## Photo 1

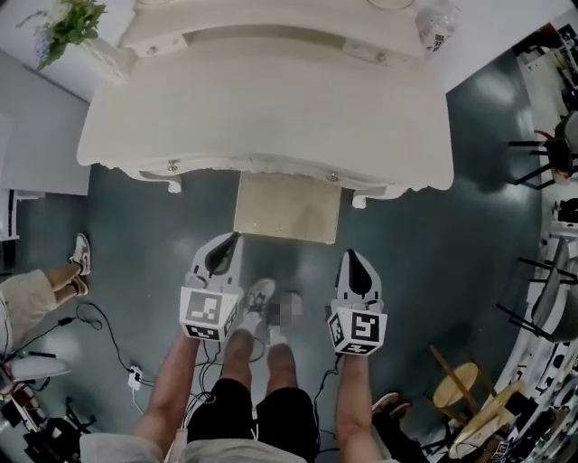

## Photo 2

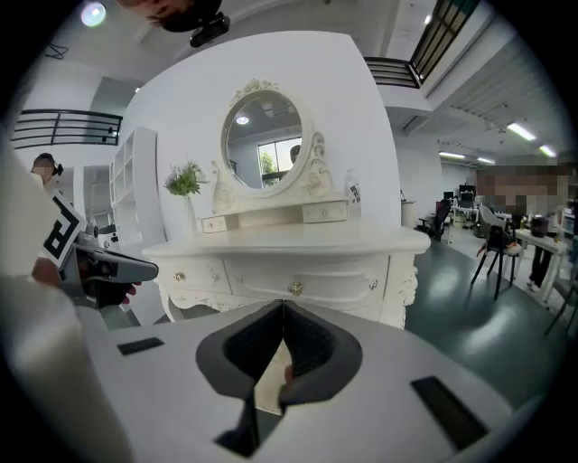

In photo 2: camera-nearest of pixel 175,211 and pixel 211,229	pixel 211,229
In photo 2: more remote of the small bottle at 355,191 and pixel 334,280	small bottle at 355,191
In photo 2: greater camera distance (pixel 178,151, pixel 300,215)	pixel 178,151
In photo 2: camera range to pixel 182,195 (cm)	57.3
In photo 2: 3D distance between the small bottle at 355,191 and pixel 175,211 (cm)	129.3
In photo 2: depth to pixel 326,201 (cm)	49.1
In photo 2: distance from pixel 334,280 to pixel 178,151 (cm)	125.6
